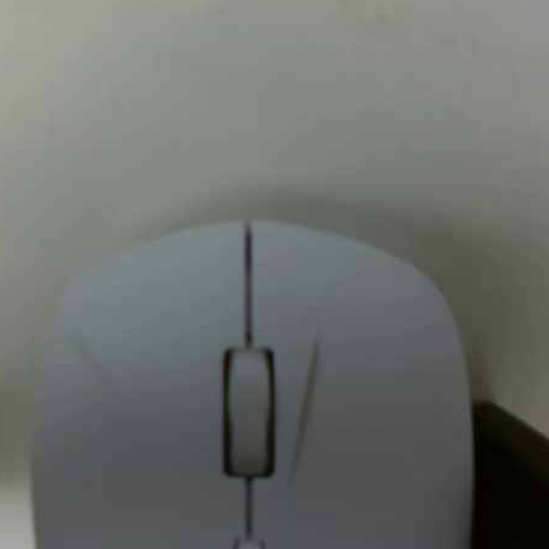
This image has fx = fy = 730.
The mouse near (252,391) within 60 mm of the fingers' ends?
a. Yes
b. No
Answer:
a
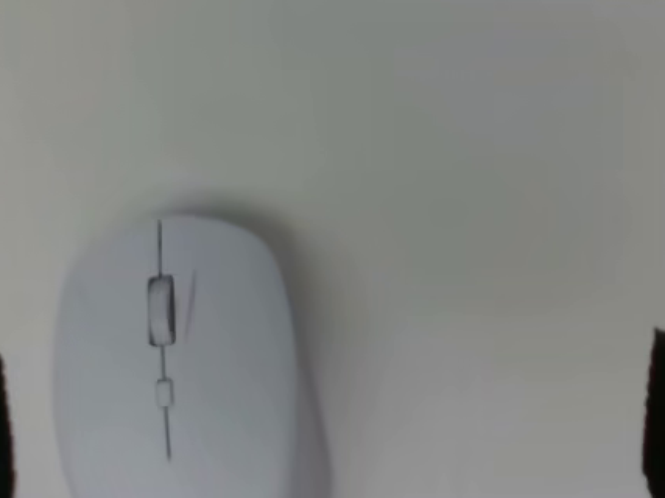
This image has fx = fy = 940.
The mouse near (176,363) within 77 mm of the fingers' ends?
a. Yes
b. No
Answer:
b
